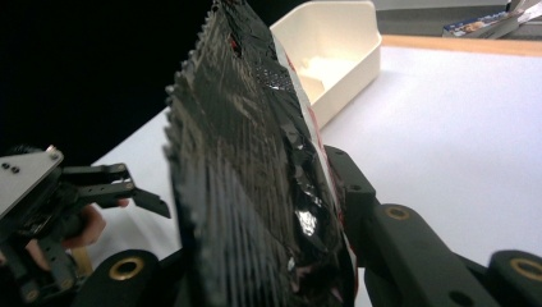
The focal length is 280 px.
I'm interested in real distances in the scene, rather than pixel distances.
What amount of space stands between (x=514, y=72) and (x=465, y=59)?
0.054 metres

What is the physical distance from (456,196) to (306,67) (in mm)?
303

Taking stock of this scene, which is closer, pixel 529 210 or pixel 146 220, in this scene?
pixel 529 210

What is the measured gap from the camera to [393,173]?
27.3cm

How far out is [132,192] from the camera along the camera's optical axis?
25.6 centimetres

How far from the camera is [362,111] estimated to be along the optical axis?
0.344m

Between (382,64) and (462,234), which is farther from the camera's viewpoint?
(382,64)

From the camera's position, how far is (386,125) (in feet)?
1.033

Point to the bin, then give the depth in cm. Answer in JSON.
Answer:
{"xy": [331, 58], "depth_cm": 44.7}

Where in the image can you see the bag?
[256,192]

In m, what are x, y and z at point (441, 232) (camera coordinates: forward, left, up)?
(0.222, -0.137, -0.063)

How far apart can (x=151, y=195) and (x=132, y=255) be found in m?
0.211

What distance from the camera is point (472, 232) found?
214mm

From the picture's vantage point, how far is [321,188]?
7.4 centimetres

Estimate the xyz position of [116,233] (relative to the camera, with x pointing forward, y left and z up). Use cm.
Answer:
(35.9, 20.0, -10.4)

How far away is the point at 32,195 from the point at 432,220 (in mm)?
330

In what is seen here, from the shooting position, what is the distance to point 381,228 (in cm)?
7.0

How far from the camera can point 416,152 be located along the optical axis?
278 mm

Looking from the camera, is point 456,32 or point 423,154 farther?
point 456,32
